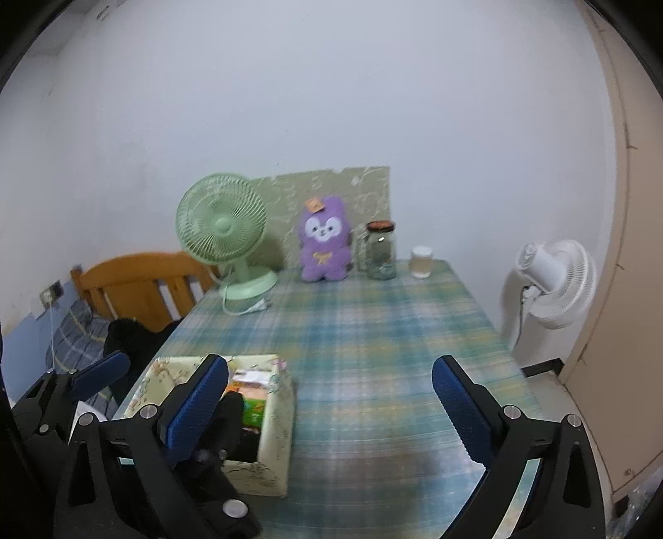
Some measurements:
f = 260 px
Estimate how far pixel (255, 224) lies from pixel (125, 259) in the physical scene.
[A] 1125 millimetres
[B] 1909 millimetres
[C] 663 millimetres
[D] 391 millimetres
C
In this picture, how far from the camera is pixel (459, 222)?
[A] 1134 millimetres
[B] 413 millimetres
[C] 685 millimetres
C
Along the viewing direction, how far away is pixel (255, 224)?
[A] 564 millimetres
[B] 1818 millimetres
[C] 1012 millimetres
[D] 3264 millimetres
A
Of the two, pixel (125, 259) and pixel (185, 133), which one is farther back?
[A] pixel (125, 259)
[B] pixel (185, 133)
A
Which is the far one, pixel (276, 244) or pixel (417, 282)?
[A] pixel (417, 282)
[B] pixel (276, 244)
B
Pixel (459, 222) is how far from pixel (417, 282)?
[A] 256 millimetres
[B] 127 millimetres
A
